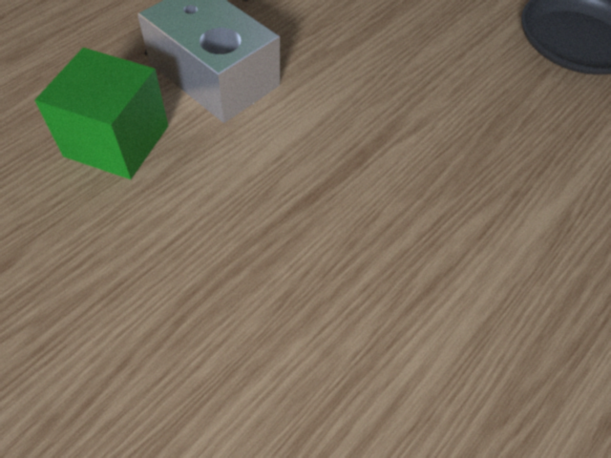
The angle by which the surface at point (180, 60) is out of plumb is 0°.
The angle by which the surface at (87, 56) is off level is 0°.
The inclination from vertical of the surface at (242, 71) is 0°.
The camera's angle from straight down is 33°.
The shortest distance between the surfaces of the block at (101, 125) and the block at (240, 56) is 2.3 cm.
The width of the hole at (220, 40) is 2.1 cm.
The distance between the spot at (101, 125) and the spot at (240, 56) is 7.9 cm.
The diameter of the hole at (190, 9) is 0.8 cm.
